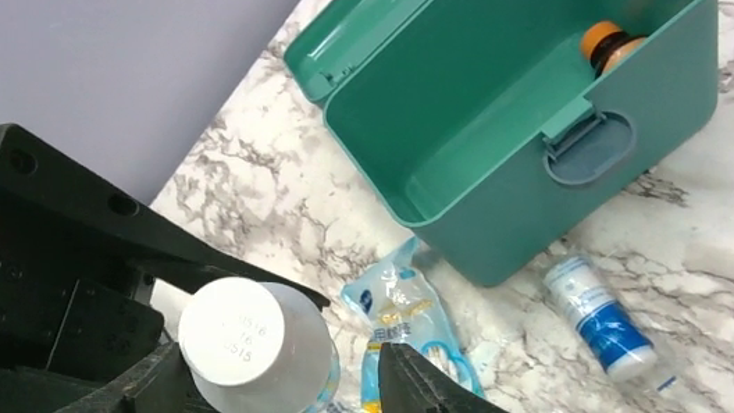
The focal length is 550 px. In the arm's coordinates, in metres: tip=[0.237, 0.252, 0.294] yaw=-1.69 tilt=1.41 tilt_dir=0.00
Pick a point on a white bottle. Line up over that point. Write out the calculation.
White bottle: at (257, 348)
Spot straight below the gripper: (283, 352)
Error right in the image ≈ 0.000 m
Error up in the image ≈ -0.003 m
Image right, in the arm's axes = (cos(yaw), sin(yaw)) = (cos(-1.69), sin(-1.69)) = (-0.119, -0.993)
Image up, in the arm's axes = (-sin(yaw), cos(yaw)) = (0.993, -0.119)
Move = error right · image right + error up · image up = 0.000 · (-0.119, -0.993) + (-0.003) · (0.993, -0.119) = (-0.003, 0.000) m
Goal = tip + move = (0.237, 0.252) + (-0.003, 0.000) = (0.234, 0.252) m
Length of the move = √((-0.003)² + 0.000²) = 0.003 m
Already lined up (within 0.02 m)? 0.003 < 0.02, so yes
